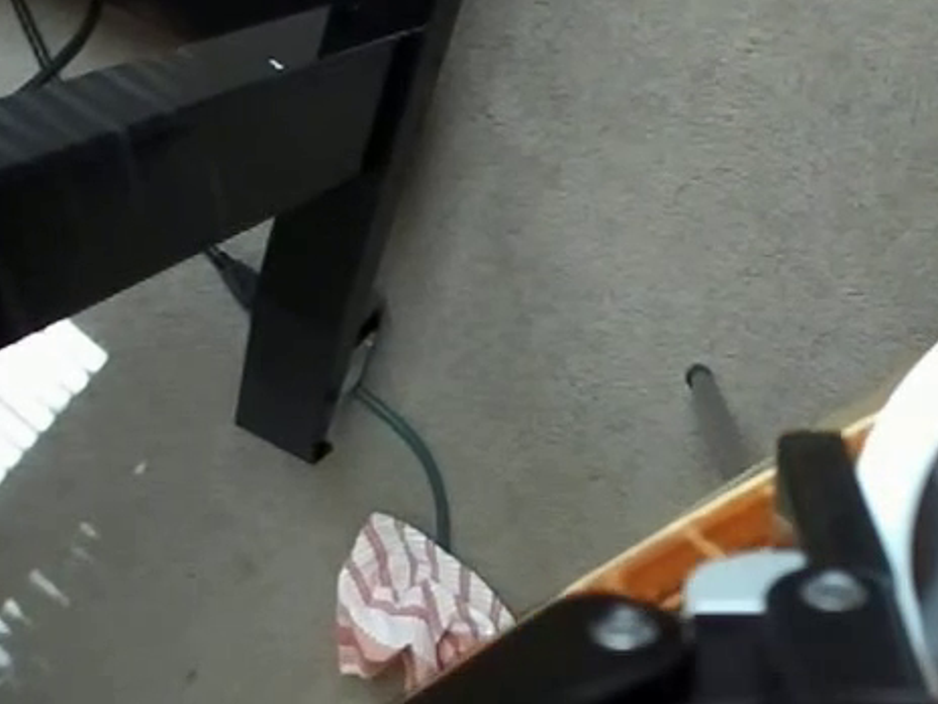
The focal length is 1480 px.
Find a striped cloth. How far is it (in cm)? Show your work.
Location: (423, 613)
Edges: (358, 674), (451, 557)
Size in the image = sqrt((451 - 358)^2 + (674 - 557)^2) = 149 px
True size: about 13.2 cm
Distance = focal length * true size / size in the image = 1480 * 13.2 / 149 = 131.1 cm
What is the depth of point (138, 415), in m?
1.324
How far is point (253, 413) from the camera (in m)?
1.146
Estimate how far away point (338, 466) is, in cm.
126.8
